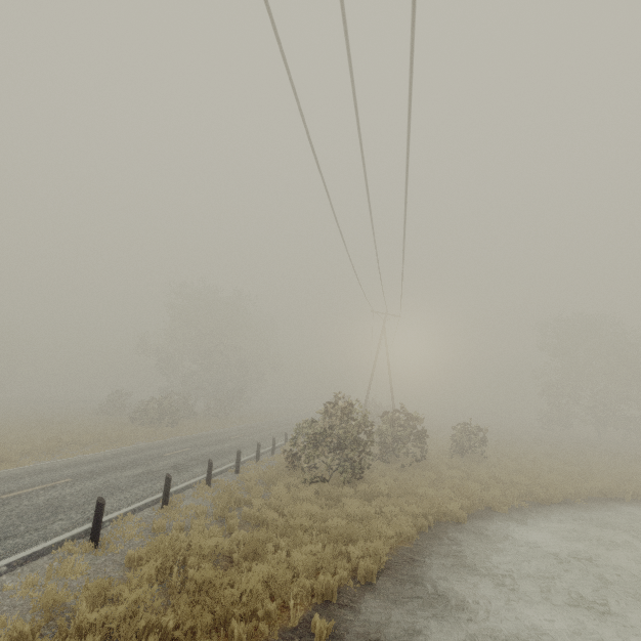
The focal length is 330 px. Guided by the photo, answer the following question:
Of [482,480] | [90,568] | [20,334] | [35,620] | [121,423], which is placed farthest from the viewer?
[20,334]

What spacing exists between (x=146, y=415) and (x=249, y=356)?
29248 mm

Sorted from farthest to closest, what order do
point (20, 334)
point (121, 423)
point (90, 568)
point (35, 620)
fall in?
point (20, 334)
point (121, 423)
point (90, 568)
point (35, 620)

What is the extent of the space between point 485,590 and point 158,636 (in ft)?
21.7

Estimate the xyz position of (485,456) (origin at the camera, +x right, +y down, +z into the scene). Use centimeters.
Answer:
(1078, 894, 2131)

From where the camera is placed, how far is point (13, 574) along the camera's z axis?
245 inches

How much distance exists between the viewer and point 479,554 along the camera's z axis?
8830 mm

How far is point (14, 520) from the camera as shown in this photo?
8109mm

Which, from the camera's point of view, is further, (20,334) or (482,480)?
(20,334)

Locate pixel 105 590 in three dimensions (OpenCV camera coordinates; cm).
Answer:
(-357, 450, 540)

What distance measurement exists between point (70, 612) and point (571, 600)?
9811mm

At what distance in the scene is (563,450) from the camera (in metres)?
26.3

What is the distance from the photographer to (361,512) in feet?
32.3

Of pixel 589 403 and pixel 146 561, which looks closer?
pixel 146 561

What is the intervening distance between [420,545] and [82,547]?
8.41 meters

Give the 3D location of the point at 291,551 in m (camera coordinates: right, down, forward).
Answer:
(-0.69, 5.49, 7.69)

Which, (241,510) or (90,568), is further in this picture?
(241,510)

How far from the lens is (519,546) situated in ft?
31.3

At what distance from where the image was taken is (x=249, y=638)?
16.9ft

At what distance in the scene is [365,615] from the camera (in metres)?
6.02
